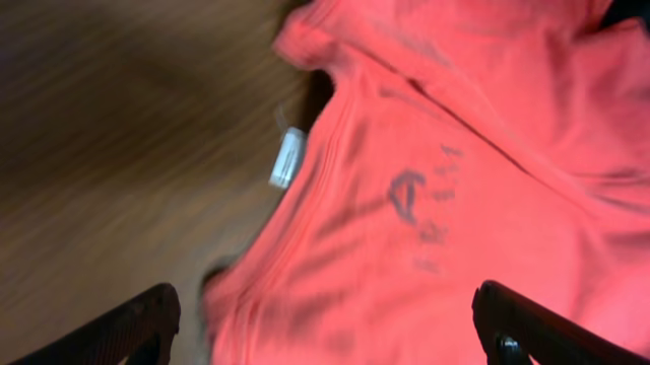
[request] am i right that the surface at column 167, row 197 is further from camera than the surface at column 599, row 241
[reply] no
[request] am i right that the surface at column 216, row 49 is further from camera than the surface at column 472, row 78
[reply] no
[request] am i right that the surface at column 540, row 284 is further from camera than the white tag at column 287, row 157
[reply] yes
